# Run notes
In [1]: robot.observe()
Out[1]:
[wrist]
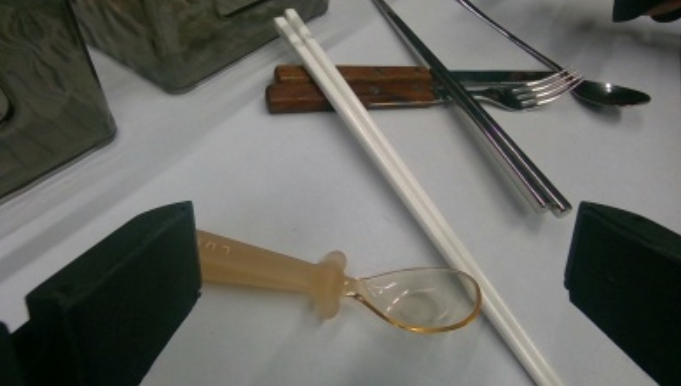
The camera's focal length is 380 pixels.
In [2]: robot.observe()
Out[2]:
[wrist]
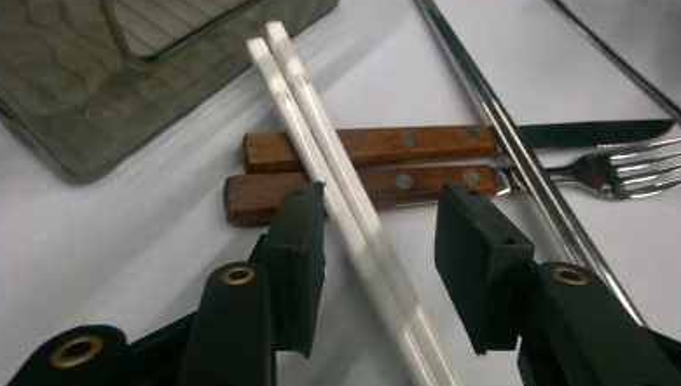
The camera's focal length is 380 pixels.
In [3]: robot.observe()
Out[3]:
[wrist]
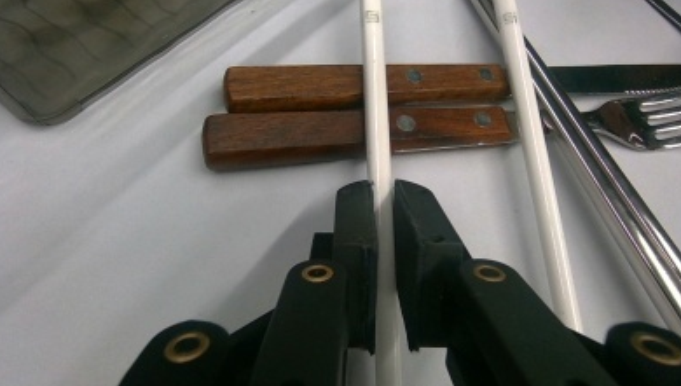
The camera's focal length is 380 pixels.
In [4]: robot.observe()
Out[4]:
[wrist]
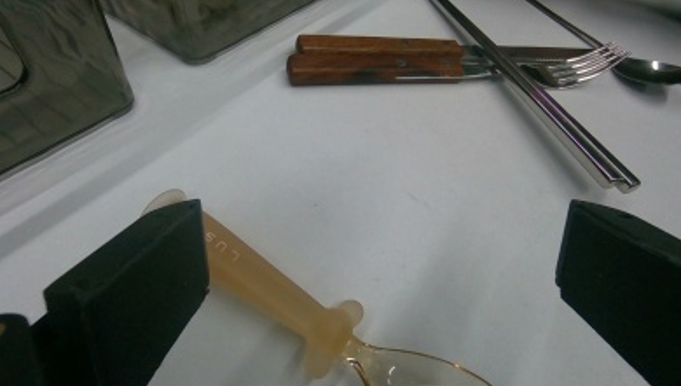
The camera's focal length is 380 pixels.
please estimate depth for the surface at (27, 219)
0.140 meters
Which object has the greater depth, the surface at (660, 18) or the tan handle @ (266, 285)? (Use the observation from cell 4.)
The surface at (660, 18)
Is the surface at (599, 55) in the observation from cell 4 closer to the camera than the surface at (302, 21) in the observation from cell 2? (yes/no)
No
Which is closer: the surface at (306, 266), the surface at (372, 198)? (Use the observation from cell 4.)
The surface at (306, 266)
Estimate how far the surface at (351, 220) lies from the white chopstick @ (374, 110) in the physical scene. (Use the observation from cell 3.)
0.047 meters
